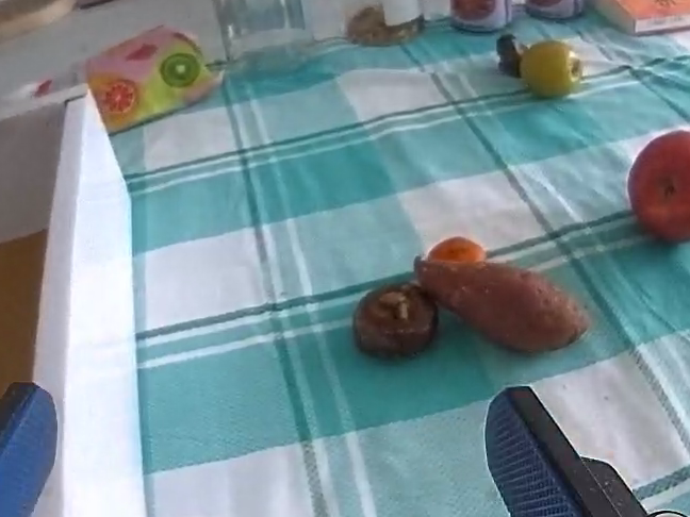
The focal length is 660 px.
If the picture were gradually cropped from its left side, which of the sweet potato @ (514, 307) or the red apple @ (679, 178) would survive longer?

the red apple

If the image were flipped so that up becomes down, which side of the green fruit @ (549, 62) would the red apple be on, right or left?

right

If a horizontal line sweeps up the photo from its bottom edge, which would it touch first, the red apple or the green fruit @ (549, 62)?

the red apple

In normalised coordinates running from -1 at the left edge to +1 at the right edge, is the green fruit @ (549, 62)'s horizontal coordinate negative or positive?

positive

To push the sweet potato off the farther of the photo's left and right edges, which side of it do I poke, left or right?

right

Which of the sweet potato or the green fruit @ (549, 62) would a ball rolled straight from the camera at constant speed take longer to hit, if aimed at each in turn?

the green fruit

